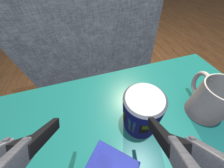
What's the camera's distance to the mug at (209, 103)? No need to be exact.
20 centimetres.
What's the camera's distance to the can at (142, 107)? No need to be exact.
17 centimetres.
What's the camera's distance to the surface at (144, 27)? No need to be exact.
62 centimetres.
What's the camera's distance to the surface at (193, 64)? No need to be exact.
38 centimetres.
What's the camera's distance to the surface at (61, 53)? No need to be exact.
63 centimetres.
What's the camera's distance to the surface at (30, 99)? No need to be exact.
34 centimetres.
